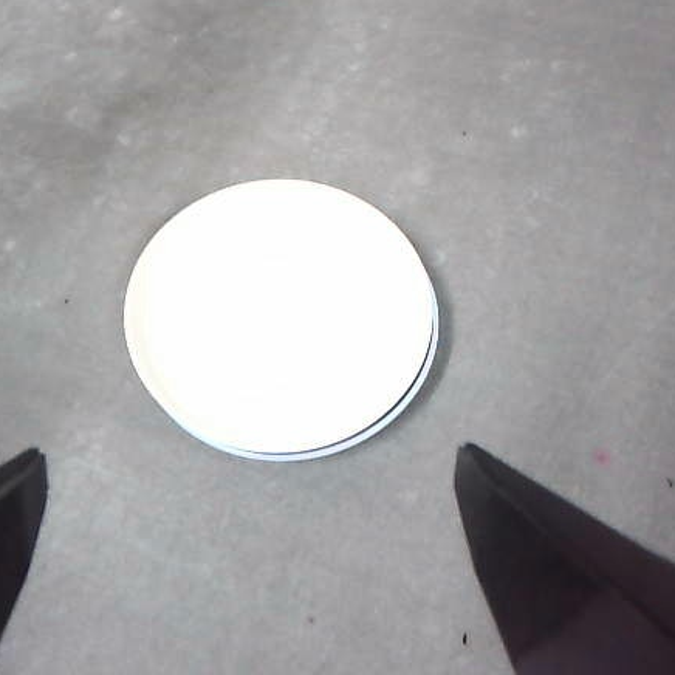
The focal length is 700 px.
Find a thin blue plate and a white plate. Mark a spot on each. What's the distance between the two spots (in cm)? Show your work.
Thin blue plate: pixel (423, 375), depth ~ 44.5 cm
White plate: pixel (277, 316), depth ~ 48.8 cm
Gap in the image plane ~ 9.8 cm
Depth gap = 48.8 - 44.5 = 4.3 cm
Distance = sqrt(gap in the image plane**2 + depth gap**2) = sqrt(9.8**2 + 4.3**2) = 10.7 cm
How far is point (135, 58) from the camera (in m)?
0.661
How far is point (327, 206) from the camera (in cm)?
52.1
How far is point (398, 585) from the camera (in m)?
0.390
